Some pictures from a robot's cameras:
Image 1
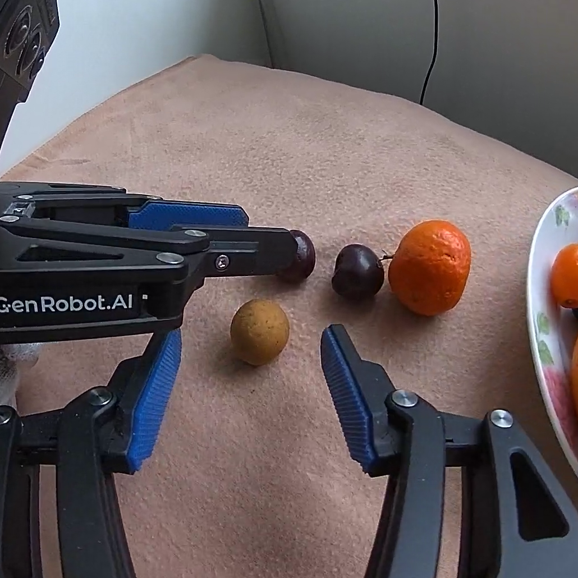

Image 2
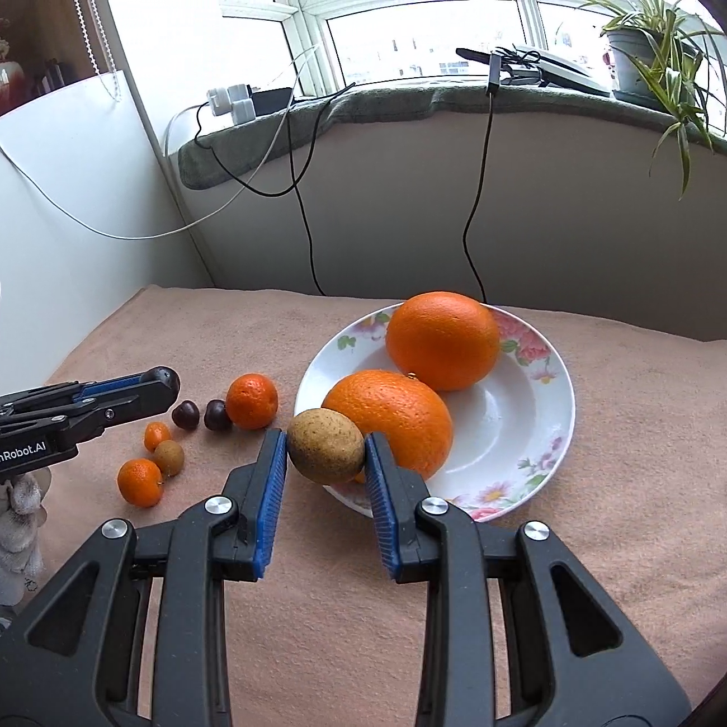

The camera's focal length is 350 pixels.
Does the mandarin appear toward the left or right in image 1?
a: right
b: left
a
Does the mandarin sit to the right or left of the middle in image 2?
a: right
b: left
b
